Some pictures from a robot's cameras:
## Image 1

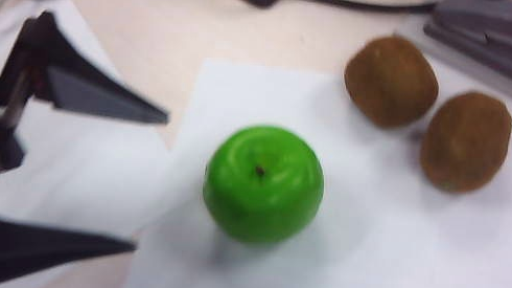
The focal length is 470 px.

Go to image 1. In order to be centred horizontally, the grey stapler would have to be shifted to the left.
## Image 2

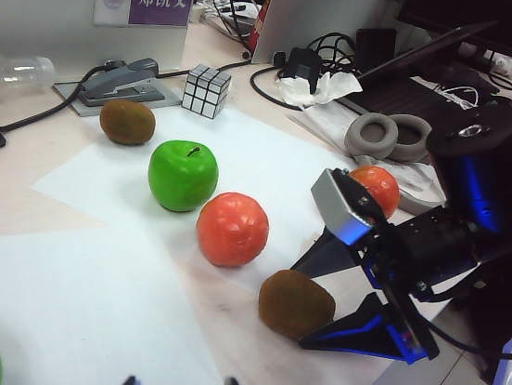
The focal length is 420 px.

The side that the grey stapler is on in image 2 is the left.
